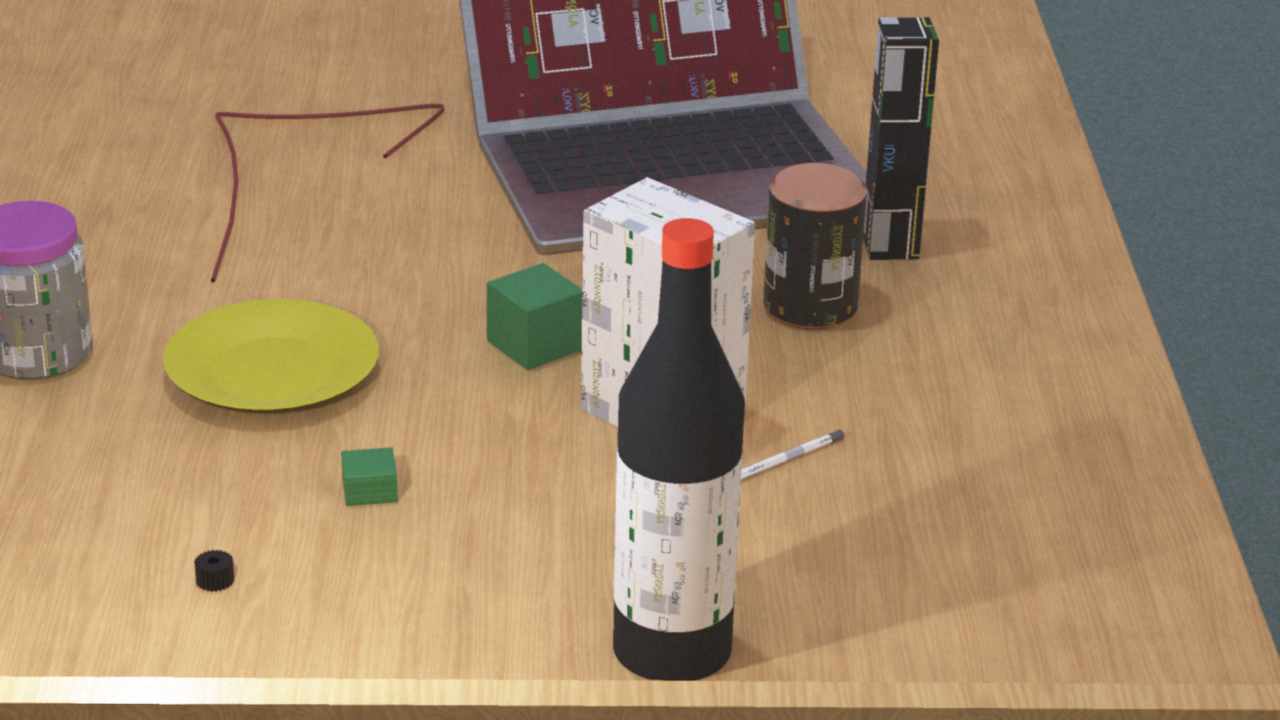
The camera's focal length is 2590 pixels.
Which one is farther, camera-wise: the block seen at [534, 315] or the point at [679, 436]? the block seen at [534, 315]
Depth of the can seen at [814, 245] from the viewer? approximately 1.95m
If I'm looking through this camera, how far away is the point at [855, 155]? approximately 2.25m
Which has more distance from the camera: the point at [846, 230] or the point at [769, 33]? the point at [769, 33]
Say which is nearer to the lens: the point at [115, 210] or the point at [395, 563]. the point at [395, 563]
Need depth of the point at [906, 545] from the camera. approximately 1.75m
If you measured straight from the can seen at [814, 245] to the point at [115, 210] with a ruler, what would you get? approximately 0.59m
